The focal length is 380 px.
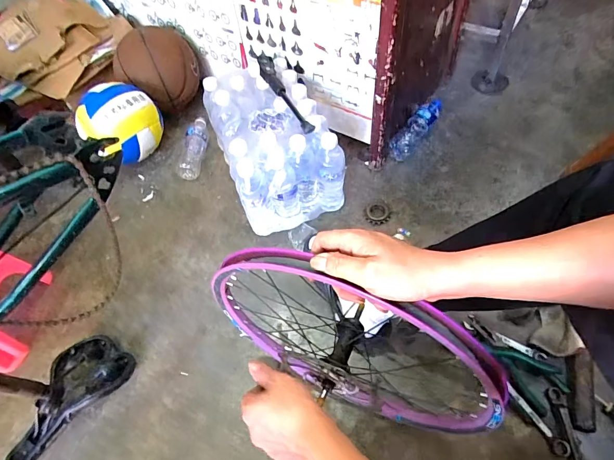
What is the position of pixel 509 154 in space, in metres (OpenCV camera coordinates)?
(0.531, -0.197, 0.996)

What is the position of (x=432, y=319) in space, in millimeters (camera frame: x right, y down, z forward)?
(127, 91, 387)

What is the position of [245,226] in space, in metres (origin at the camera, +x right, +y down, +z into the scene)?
(-0.153, -0.008, 0.944)

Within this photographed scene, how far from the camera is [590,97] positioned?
1078 mm

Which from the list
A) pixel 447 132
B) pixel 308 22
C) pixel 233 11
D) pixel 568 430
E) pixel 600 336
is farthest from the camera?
pixel 447 132

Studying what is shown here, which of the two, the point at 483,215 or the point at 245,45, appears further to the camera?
the point at 245,45

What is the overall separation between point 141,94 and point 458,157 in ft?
2.752

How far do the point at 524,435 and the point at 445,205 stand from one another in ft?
1.619

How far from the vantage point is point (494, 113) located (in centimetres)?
109.1

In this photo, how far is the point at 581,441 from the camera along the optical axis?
0.636 m

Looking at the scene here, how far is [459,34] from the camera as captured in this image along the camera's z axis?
1.058 metres

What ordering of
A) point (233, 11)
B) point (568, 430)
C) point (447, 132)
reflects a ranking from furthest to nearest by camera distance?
point (447, 132), point (233, 11), point (568, 430)

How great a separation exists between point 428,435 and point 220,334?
0.432 meters

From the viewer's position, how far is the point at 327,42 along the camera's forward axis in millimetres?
859

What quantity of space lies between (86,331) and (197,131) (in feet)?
1.958

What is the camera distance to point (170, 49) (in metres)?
1.079

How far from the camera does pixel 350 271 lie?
362 millimetres

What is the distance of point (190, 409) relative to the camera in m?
0.715

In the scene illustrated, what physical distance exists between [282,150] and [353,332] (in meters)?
0.428

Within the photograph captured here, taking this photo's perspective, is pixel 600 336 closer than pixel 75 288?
Yes

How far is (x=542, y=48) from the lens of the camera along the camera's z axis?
1207mm

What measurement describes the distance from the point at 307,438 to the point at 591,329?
1.011ft

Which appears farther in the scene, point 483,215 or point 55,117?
point 483,215
